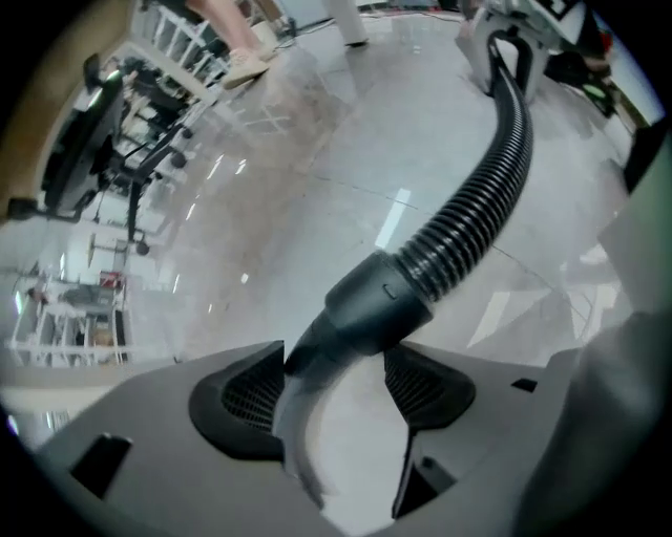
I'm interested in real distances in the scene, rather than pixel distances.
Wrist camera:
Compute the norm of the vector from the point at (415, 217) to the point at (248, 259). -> ~172 millimeters
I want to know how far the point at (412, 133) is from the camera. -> ~123 millimeters
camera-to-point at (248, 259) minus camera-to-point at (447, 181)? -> ~59 millimeters
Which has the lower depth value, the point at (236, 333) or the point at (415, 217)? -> the point at (415, 217)
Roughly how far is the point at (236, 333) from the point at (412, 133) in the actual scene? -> ~287 millimeters
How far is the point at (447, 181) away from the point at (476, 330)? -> ~119 millimeters
